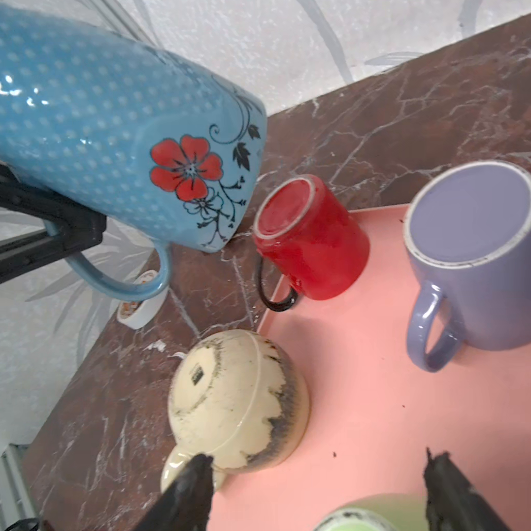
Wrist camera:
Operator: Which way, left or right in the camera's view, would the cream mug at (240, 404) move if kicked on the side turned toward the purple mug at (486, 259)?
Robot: Left
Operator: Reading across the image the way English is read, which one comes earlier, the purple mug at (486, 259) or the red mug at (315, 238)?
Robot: The red mug
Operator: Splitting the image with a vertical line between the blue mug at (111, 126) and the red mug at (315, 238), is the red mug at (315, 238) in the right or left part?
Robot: Right
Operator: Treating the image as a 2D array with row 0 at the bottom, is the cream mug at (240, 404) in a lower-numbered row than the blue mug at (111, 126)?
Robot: Yes
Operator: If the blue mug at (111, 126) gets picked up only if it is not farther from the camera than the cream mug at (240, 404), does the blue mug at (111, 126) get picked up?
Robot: Yes
